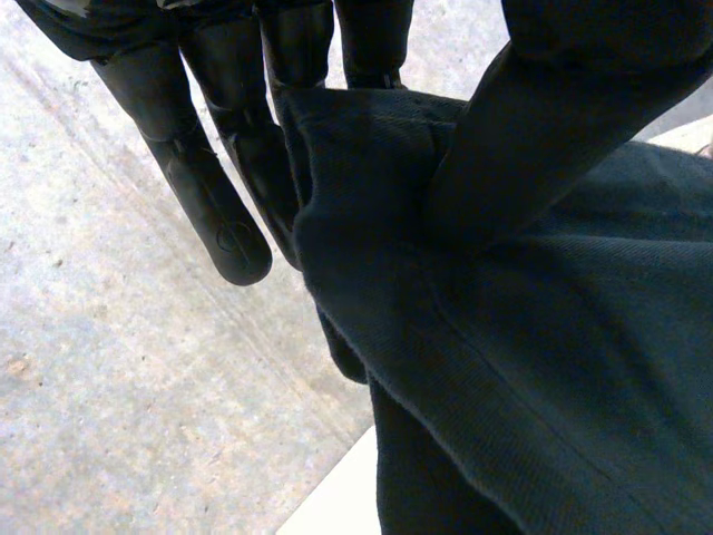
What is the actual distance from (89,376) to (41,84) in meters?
0.42

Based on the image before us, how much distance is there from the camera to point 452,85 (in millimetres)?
893

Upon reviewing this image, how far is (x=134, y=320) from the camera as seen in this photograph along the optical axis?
0.62m

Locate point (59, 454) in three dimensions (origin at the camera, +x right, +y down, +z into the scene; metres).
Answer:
(-0.385, 0.237, 0.560)

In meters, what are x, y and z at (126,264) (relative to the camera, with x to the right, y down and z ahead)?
(-0.332, -0.009, 0.625)

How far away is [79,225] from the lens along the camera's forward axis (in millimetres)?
611

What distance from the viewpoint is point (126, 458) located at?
1.919 feet

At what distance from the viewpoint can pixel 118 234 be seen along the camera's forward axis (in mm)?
627

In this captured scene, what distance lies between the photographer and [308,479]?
2.182 ft

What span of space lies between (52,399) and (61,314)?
0.363 feet

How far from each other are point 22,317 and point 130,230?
175 millimetres

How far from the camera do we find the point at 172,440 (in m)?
0.61

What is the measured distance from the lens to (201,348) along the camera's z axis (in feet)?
2.11

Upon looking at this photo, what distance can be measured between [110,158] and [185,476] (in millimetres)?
471
